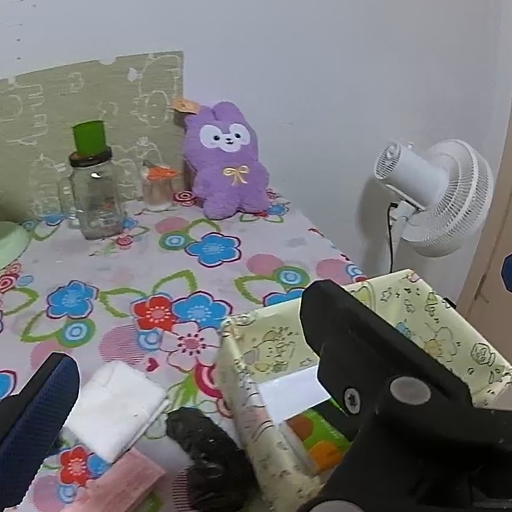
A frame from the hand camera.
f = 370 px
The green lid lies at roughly 514 millimetres from the camera.
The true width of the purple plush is 120 millimetres.
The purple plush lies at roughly 618 millimetres from the camera.
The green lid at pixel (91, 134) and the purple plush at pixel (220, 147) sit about 221 millimetres from each other.
